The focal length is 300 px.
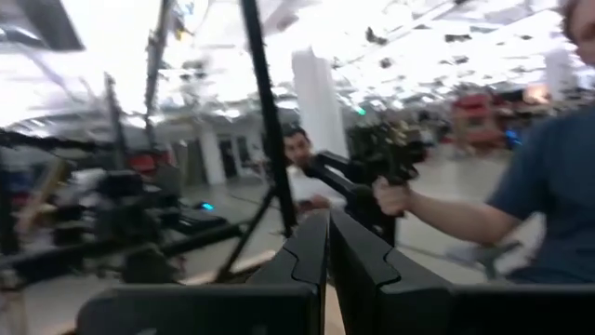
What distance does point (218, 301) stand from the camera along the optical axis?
0.035 meters

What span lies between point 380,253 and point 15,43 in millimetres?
4536

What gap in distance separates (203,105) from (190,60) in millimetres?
643

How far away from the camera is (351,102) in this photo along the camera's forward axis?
480.5 centimetres

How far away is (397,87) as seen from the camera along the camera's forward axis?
4.635 meters

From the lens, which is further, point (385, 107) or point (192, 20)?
point (385, 107)

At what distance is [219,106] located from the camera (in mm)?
4384

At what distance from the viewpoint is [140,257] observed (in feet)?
2.104

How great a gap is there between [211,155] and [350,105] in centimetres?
230.0

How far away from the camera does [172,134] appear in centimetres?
426.5

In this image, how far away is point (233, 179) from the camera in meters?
4.555

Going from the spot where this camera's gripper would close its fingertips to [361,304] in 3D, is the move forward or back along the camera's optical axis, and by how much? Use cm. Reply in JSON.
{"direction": "back", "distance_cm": 4.1}

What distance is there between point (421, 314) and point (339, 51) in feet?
16.159

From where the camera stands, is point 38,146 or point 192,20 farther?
point 192,20

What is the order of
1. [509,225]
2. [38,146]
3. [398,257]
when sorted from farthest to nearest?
[38,146]
[509,225]
[398,257]

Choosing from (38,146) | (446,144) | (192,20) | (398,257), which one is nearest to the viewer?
(398,257)

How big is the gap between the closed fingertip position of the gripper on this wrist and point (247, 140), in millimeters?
4481

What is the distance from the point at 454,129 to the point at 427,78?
865 millimetres

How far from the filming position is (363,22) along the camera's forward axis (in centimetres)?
432.7

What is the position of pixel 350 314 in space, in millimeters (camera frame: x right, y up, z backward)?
(13, -37, -77)

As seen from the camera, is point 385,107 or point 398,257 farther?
point 385,107

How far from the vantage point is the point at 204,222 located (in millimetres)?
1168

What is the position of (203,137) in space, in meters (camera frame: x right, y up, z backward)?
(-1.408, 0.483, -4.363)

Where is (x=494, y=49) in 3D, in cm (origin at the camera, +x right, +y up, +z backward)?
(270.1, 168.1, -414.8)

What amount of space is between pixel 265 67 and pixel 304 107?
3.359 metres

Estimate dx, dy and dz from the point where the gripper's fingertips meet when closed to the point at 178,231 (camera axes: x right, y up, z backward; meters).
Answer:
(-0.473, -0.211, -1.028)

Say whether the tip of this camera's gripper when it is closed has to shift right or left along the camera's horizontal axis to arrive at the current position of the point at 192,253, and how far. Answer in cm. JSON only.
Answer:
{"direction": "left", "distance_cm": 39.5}
